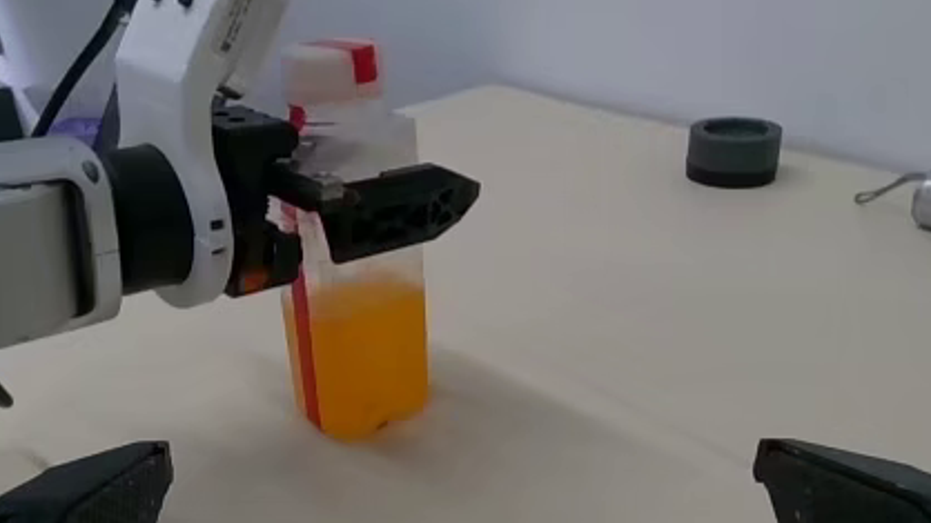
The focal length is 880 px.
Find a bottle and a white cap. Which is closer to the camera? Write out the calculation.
Bottle: at (355, 317), depth ≈ 37.2 cm
White cap: at (326, 72), depth ≈ 33.0 cm
Comparison: 33.0 < 37.2
Closer: white cap
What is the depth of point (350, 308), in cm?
36.8
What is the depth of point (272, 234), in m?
0.32
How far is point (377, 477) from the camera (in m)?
0.36
